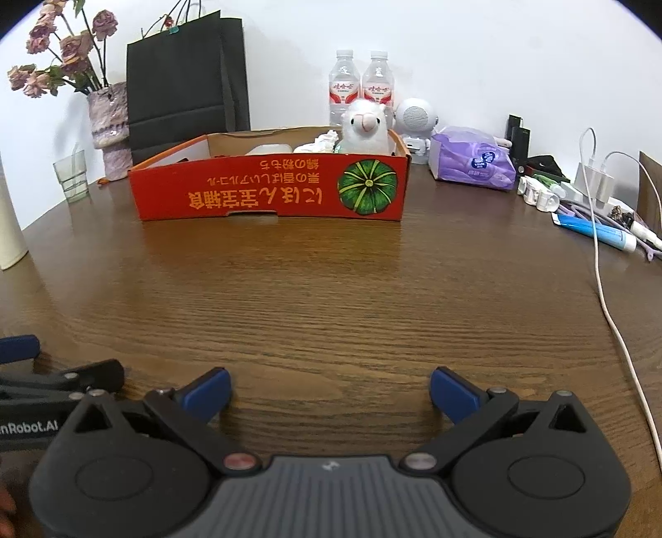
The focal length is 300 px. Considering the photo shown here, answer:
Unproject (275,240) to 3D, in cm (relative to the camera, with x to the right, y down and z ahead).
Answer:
(-5.1, -5.4, 27.8)

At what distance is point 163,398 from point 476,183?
499 mm

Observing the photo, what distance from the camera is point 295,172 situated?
28.4 centimetres

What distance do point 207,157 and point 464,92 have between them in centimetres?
52.7

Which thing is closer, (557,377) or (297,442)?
(297,442)

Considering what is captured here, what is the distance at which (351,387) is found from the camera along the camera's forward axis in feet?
0.511

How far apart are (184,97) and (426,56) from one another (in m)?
0.485

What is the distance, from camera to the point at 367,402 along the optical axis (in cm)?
14.8

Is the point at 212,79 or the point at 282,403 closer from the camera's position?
the point at 282,403

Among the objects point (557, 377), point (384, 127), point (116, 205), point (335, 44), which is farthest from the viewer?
point (335, 44)

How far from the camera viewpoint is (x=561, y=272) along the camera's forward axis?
246 millimetres

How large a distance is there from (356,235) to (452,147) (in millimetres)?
277

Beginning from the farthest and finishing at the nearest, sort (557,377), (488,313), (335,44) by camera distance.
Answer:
(335,44), (488,313), (557,377)

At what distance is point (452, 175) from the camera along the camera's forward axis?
429mm

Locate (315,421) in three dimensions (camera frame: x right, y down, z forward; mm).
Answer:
(-7, 59, 140)

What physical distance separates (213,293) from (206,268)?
0.038m

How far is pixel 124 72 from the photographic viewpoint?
0.448 m

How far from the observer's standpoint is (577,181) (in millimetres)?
417

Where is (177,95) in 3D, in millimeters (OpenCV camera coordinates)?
(-298, -394, 447)

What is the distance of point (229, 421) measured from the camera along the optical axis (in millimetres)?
138

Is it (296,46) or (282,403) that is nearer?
(282,403)

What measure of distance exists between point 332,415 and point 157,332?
0.426ft

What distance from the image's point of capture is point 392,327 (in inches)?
7.48
